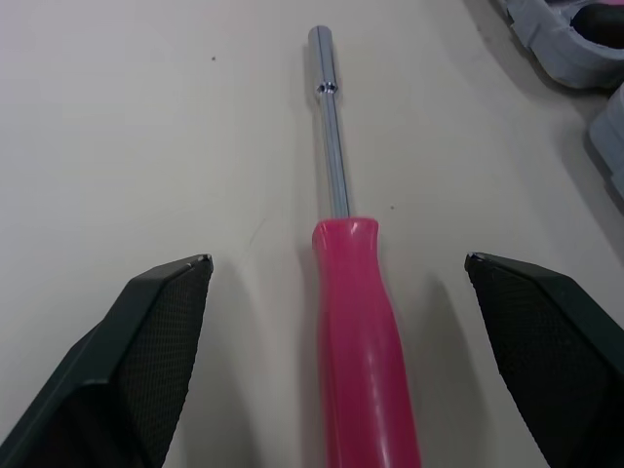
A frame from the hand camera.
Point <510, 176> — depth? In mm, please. 134 millimetres
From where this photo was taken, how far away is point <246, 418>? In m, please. 0.100 metres
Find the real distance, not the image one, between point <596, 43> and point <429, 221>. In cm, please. 10.2 centimetres
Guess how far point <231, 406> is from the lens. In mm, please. 102 millimetres
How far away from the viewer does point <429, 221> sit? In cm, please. 12.5 centimetres
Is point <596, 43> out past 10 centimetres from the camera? yes
